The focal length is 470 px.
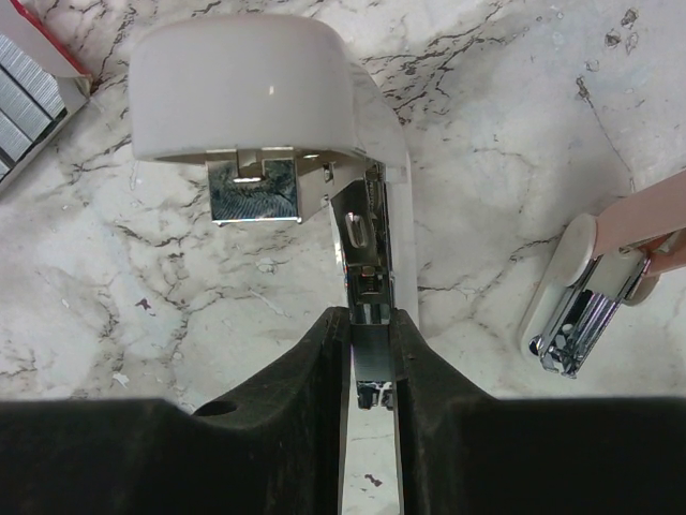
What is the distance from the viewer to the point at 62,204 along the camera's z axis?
0.200m

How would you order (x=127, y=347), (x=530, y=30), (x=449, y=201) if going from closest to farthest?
(x=530, y=30), (x=449, y=201), (x=127, y=347)

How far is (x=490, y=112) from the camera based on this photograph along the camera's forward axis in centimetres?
15.4

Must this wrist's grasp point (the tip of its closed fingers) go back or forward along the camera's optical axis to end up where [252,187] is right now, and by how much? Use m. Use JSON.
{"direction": "back", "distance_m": 0.085}

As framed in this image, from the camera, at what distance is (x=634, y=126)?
5.75 inches

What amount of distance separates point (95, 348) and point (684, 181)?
24.1 centimetres

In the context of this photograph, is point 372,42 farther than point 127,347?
No

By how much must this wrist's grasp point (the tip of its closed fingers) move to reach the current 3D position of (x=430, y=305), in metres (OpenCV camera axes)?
(0.027, 0.000, 0.037)

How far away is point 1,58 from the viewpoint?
0.173 meters

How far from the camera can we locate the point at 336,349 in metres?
0.110

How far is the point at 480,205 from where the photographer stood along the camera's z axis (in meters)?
0.166

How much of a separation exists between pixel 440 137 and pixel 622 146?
62 millimetres

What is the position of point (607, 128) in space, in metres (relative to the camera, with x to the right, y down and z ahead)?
(0.089, -0.043, 0.148)

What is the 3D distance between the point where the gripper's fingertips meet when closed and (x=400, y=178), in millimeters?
46

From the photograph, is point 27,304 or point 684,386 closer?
point 684,386

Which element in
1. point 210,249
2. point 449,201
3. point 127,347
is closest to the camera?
point 449,201

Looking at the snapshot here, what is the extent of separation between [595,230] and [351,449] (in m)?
0.151

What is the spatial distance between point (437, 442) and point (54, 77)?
0.617 ft

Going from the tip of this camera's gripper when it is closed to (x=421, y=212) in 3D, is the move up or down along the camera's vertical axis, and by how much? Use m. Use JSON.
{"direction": "up", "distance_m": 0.036}

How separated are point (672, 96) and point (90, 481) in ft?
0.581

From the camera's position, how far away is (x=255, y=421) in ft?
0.208

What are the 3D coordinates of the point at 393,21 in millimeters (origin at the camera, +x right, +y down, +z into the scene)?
(17, -76, 149)

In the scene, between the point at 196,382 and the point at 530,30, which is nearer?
the point at 530,30

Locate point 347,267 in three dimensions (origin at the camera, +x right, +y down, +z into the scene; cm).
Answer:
(0.2, 0.3, 14.2)

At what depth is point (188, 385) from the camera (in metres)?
0.227

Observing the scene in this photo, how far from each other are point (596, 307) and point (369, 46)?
0.118 metres

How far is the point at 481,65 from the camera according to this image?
0.149m
